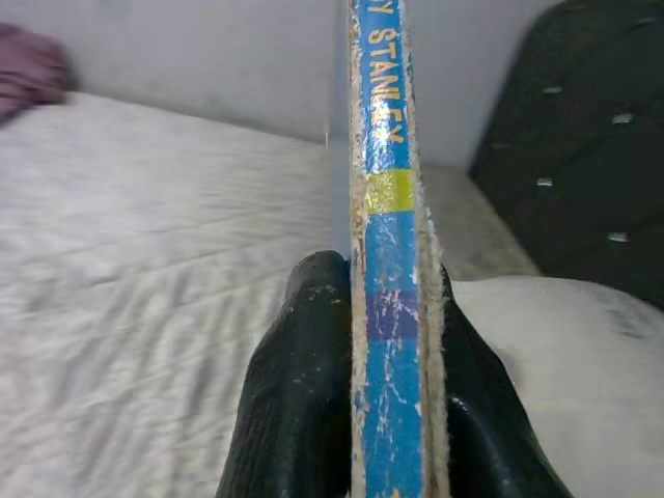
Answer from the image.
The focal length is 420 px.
### is the surface at <16, 74> behind the surface at <33, 320> depth-wise
Answer yes or no.
Yes

### the surface at <158, 330> vs the surface at <87, 380>, which is further away
Answer in a sentence.
Checking the surface at <158, 330> against the surface at <87, 380>, the farther from the camera turns out to be the surface at <158, 330>.

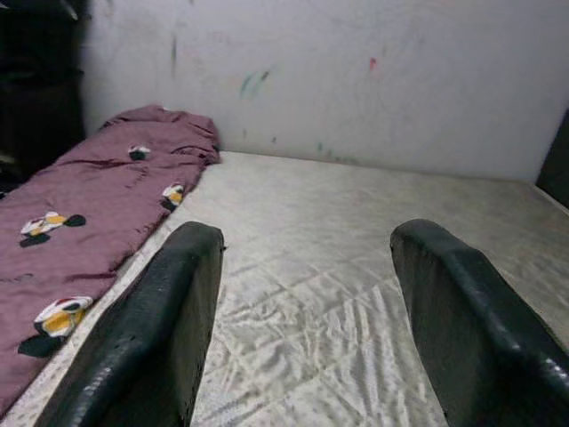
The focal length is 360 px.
### is the surface at <87, 230> behind the surface at <90, 160> depth-wise
Answer yes or no.
No

### the surface at <269, 174> vs the surface at <406, 381>, which is further away
Answer in a sentence.
Checking the surface at <269, 174> against the surface at <406, 381>, the farther from the camera turns out to be the surface at <269, 174>.

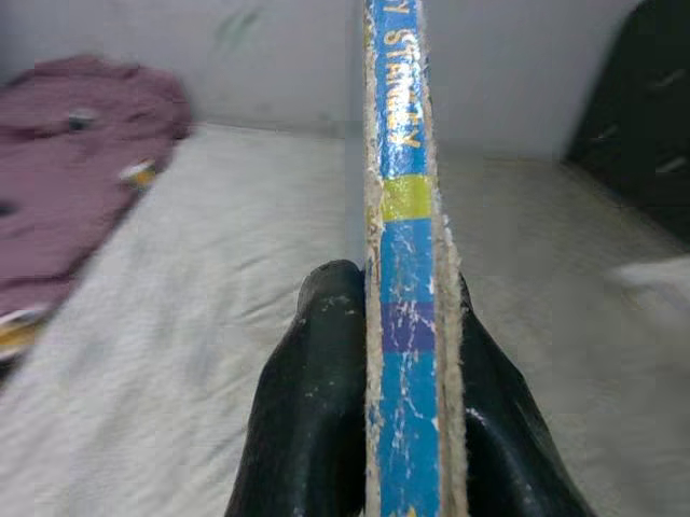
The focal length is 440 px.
### is the surface at <193, 147> behind the surface at <95, 182> depth-wise
Answer yes or no.
Yes

### the surface at <127, 263> vs the surface at <54, 416>, which is further away
Answer in a sentence.
Checking the surface at <127, 263> against the surface at <54, 416>, the farther from the camera turns out to be the surface at <127, 263>.

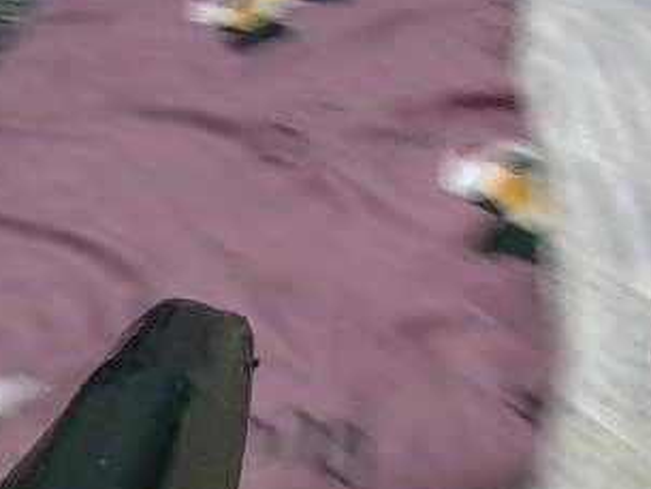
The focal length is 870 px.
### is the surface at <515, 43> behind the surface at <581, 255> depth-wise
Answer yes or no.
Yes

### the surface at <237, 86> vs the surface at <240, 285>, which is further away
Answer in a sentence.
Checking the surface at <237, 86> against the surface at <240, 285>, the farther from the camera turns out to be the surface at <237, 86>.

